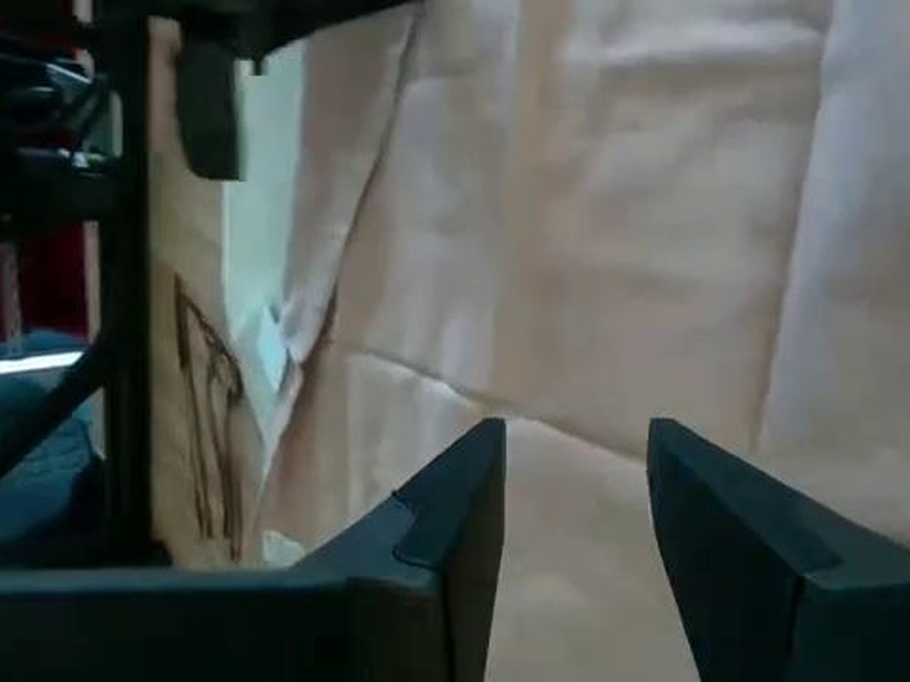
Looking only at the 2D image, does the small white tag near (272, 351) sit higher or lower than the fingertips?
Higher
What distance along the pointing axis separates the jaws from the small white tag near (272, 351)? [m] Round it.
0.28 m
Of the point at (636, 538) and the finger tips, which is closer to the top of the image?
The finger tips
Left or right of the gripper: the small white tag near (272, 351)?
Left
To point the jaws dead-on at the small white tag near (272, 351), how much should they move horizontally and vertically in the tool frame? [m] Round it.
Left by 0.18 m and down by 0.09 m
